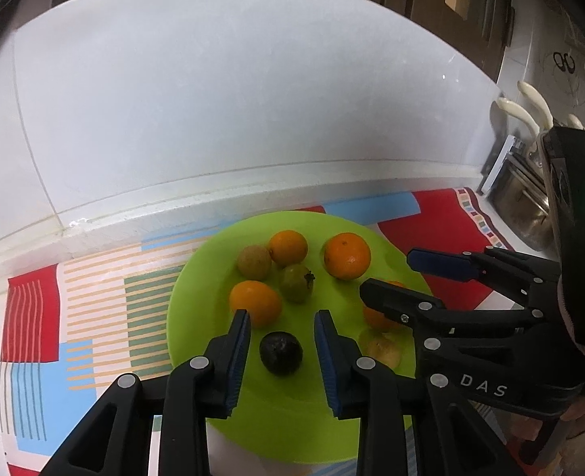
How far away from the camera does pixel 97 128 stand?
13.2cm

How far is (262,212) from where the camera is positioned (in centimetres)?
24.6

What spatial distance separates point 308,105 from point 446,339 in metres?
0.206

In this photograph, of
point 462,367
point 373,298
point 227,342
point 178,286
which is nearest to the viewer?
point 462,367

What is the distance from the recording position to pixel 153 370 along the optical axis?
0.447ft

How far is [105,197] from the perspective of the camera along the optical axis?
0.173m

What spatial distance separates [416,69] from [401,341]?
0.278m

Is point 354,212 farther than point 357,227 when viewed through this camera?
Yes

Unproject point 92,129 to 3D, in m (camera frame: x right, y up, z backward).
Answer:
(-0.150, 0.086, -0.130)

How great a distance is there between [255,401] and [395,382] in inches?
4.00

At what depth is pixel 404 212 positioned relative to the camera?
30.4 cm

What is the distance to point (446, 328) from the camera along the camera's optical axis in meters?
0.090

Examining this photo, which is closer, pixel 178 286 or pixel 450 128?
pixel 178 286

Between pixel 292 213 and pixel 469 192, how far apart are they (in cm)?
37.1

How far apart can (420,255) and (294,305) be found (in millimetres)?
105

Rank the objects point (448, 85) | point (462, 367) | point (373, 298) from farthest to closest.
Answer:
point (448, 85) → point (373, 298) → point (462, 367)

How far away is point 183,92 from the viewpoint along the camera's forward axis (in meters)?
0.150

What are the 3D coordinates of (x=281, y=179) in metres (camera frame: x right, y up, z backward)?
(-0.011, 0.059, -0.242)

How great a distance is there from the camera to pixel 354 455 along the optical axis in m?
0.101

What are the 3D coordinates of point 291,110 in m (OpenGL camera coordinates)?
(0.000, 0.114, -0.200)

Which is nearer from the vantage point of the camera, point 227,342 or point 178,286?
point 227,342

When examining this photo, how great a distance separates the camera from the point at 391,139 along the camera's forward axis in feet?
0.884

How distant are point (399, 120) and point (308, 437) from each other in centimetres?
31.6
